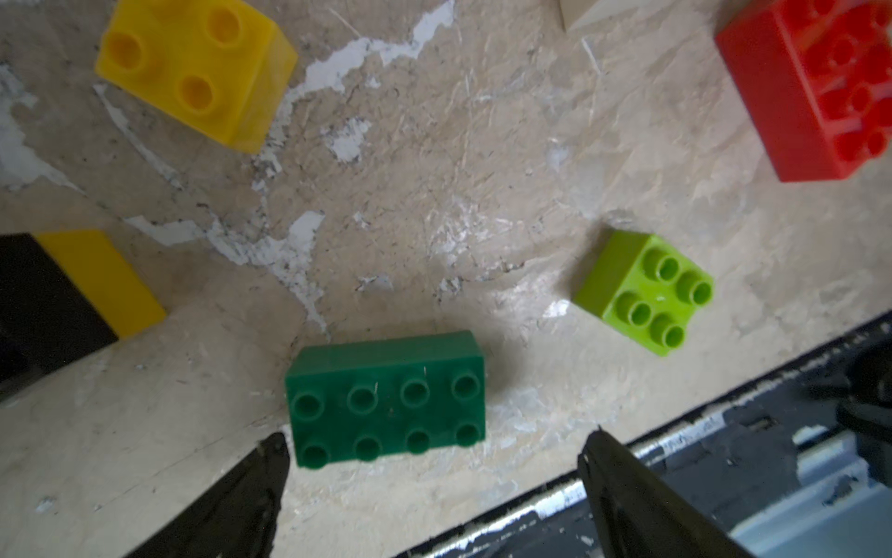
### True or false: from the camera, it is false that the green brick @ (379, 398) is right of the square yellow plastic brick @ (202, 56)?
False

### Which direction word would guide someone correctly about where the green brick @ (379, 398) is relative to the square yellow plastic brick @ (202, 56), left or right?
Right

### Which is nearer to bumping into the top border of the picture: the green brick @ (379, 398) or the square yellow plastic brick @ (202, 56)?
The square yellow plastic brick

